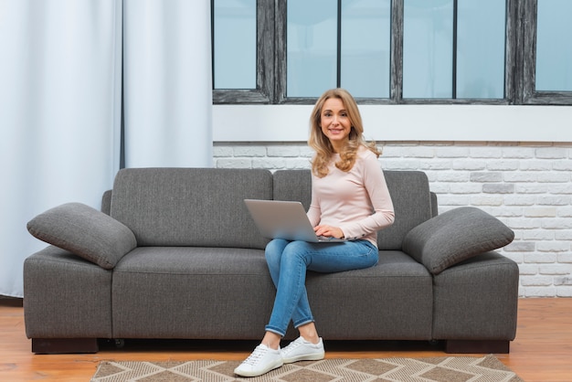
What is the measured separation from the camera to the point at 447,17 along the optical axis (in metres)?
3.76

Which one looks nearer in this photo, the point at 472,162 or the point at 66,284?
the point at 66,284

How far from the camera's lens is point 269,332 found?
96.0 inches

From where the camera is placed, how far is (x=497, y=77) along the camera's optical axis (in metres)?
3.81

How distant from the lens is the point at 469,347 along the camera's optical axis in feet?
8.74

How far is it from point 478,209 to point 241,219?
105cm

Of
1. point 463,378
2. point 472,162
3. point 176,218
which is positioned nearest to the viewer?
point 463,378

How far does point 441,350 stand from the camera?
8.90ft

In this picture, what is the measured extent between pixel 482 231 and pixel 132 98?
6.13 ft

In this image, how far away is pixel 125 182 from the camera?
3.19 metres

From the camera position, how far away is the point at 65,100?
3398 mm

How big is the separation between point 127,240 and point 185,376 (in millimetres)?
768

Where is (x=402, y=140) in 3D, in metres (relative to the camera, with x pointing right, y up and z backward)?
(0.62, 0.27, -3.65)

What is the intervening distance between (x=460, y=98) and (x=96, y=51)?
1972 mm

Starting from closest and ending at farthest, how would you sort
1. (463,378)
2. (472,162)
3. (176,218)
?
(463,378), (176,218), (472,162)

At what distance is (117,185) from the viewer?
3.19m

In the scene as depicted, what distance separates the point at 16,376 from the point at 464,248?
168cm

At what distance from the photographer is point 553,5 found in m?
3.78

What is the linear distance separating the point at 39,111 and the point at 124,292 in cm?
131

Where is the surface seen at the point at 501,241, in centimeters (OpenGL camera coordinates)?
(82, -19, -260)

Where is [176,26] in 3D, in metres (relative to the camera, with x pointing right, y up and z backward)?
(-0.56, 0.84, -3.48)

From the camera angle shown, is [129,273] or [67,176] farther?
[67,176]

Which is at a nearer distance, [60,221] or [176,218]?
[60,221]
